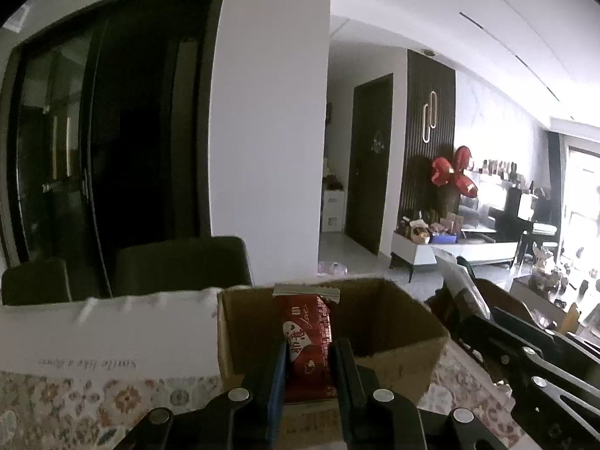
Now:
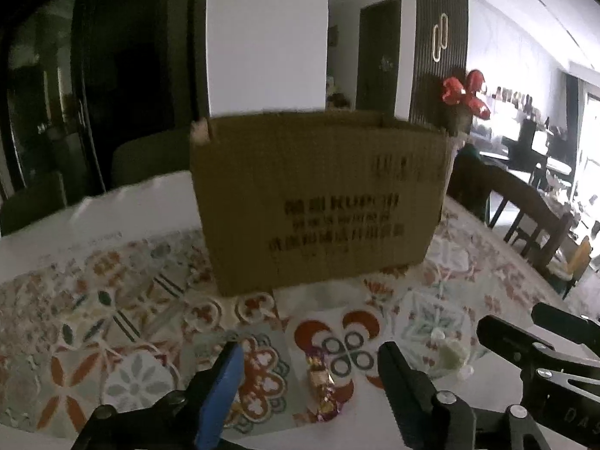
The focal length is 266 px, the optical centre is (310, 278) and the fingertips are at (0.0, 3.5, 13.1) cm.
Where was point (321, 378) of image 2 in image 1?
out of view
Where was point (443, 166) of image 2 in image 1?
[435, 358]
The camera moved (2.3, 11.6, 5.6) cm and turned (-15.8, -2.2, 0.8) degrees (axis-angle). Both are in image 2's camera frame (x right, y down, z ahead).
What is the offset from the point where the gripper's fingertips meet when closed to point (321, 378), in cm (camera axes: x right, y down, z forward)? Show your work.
Same point in image 1: out of view, so can't triangulate
Estimated depth ≈ 17.8 cm
Right of the camera ≈ 0.8 cm
Down from the camera ≈ 7.0 cm
From the fingertips = (right, down, depth) - fingertips = (0.8, 7.0, 17.8) - (0.0, 3.5, 13.1) = (0.8, 3.5, 4.7) cm
Is that point where the fingertips would close? no
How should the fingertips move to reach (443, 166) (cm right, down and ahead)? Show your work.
Same point in image 1: (435, 358)
Lens distortion: too large to triangulate
Estimated depth ≈ 20.5 cm
Right of the camera ≈ 12.1 cm
Down from the camera ≈ -10.2 cm
From the fingertips = (right, down, depth) - fingertips = (12.1, -10.2, 20.5) - (0.0, 3.5, 13.1) = (12.1, -13.7, 7.4) cm
Is that point where the fingertips would close? no
